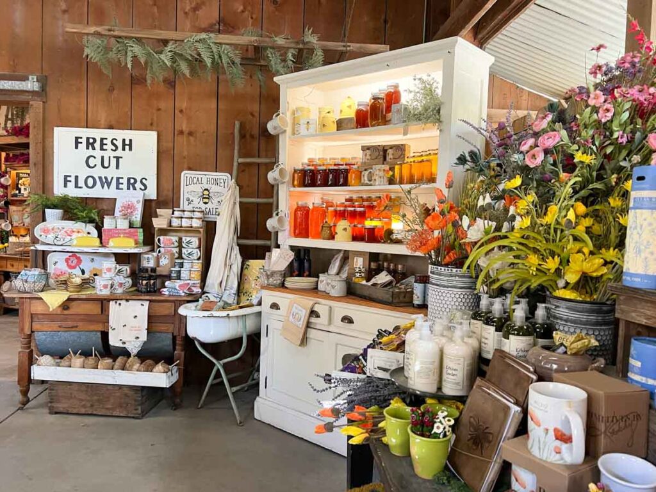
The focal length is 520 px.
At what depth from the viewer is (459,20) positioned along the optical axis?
3.33m

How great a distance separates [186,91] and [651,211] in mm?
3534

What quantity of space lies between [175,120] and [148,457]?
238 centimetres

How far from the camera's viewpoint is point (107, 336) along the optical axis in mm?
3695

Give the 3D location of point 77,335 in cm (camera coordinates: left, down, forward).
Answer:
(172, 61, 355)

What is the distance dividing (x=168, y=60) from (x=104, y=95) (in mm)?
852

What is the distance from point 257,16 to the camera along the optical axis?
12.9 feet

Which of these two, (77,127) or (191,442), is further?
(77,127)

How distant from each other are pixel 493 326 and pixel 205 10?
346cm

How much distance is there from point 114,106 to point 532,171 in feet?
10.9

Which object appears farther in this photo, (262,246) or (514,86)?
(514,86)

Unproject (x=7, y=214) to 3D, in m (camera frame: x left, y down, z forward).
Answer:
(4.76, -0.47, 7.70)

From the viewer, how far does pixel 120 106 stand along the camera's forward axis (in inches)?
154

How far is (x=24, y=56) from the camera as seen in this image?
3834 millimetres

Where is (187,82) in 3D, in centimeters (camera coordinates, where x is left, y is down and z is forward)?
(106, -123, 393)

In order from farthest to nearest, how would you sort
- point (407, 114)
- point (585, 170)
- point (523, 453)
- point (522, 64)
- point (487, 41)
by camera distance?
point (522, 64) > point (487, 41) > point (407, 114) > point (585, 170) > point (523, 453)

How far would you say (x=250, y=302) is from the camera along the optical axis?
11.9ft

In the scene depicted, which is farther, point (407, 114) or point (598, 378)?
point (407, 114)

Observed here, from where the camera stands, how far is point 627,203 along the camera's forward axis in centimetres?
132

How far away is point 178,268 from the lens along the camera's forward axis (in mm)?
3689

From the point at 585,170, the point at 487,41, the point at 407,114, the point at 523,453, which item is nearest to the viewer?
the point at 523,453

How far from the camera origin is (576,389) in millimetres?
960

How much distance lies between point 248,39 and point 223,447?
8.27 feet
